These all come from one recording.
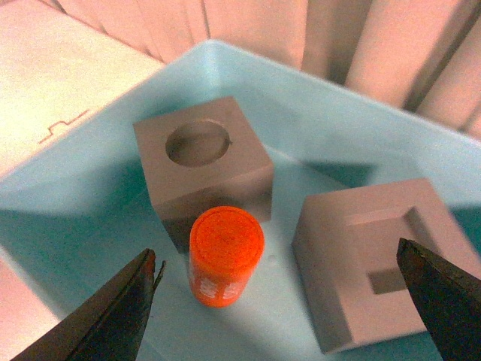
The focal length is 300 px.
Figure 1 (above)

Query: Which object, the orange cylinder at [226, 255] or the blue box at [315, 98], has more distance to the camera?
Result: The blue box.
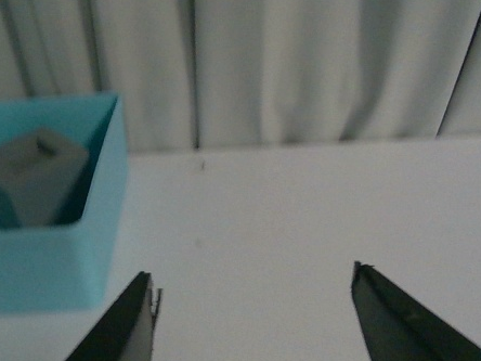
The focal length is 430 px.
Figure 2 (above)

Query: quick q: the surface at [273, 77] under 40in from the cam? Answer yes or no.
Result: Yes.
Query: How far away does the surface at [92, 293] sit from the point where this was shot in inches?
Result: 14.1in.
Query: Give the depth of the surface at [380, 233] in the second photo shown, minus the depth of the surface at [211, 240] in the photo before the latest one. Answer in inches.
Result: 11.0in.
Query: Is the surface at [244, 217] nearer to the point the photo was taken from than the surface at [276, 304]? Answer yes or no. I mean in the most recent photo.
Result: No.
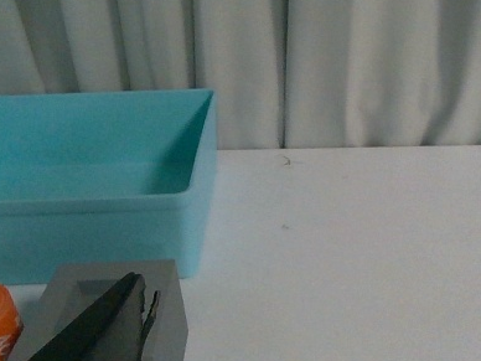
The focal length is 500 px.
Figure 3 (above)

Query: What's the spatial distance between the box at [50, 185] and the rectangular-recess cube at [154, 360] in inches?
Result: 15.4in.
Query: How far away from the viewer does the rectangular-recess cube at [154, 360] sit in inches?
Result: 12.4in.
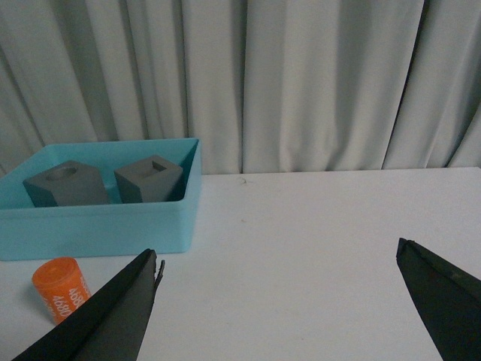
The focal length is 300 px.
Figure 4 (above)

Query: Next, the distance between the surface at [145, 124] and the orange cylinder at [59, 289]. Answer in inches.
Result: 15.5in.
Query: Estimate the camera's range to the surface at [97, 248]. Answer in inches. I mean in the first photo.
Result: 10.6in.
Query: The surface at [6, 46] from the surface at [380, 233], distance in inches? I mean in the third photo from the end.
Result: 18.2in.
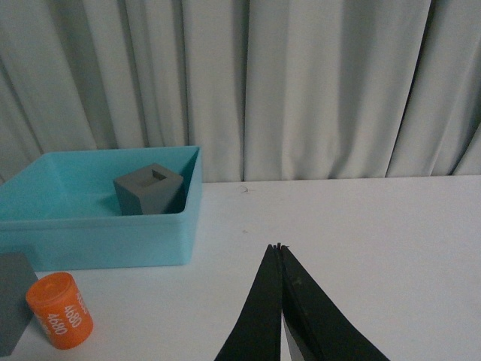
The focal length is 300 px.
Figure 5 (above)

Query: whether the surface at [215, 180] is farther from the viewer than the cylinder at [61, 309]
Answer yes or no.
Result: Yes.
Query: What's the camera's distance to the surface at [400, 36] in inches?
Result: 19.9in.
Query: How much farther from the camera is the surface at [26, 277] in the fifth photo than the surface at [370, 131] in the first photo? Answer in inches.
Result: 5.4in.
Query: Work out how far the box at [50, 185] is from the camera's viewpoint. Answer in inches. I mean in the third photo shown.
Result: 25.3in.
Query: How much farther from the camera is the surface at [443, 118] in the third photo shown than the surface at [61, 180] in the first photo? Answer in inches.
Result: 16.8in.
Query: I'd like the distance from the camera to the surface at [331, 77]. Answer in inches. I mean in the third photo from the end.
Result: 24.2in.
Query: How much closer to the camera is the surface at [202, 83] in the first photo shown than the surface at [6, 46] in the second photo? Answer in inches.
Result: 6.4in.
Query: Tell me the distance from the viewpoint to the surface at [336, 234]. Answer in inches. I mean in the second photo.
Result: 17.9in.
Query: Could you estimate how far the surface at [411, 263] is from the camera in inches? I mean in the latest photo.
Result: 17.9in.
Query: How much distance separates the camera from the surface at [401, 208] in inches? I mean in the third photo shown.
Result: 22.1in.
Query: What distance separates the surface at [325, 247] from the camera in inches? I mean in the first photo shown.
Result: 7.0in.
